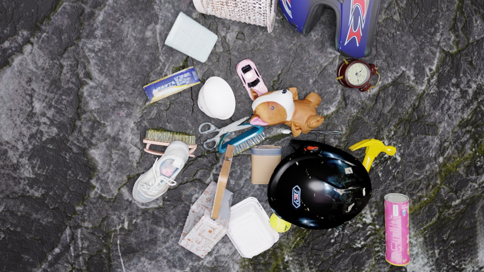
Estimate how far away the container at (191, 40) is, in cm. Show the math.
Edges: (172, 27), (213, 47)
True size across the line of sight ≈ 12.0 cm
Size in the image = sqrt((213 - 172)^2 + (47 - 27)^2) = 46 px
Focal length ≈ 350 px
Distance from the camera = focal length * true size / size in the image = 350 * 12.0 / 46 = 91.3 cm
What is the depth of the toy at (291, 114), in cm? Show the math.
Edges: (250, 119), (324, 119)
True size across the line of sight ≈ 19.6 cm
Size in the image = 324 - 250 = 74 px
Distance from the camera = focal length * true size / size in the image = 350 * 19.6 / 74 = 92.7 cm
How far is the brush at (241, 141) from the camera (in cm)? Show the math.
Edges: (218, 150), (262, 126)
True size across the line of sight ≈ 14.2 cm
Size in the image = sqrt((262 - 218)^2 + (150 - 126)^2) = 50 px
Distance from the camera = focal length * true size / size in the image = 350 * 14.2 / 50 = 99.4 cm
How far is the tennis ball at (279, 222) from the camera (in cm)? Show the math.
Edges: (269, 217), (289, 229)
True size across the line of sight ≈ 6.8 cm
Size in the image = sqrt((289 - 269)^2 + (229 - 217)^2) = 23 px
Distance from the camera = focal length * true size / size in the image = 350 * 6.8 / 23 = 103.5 cm
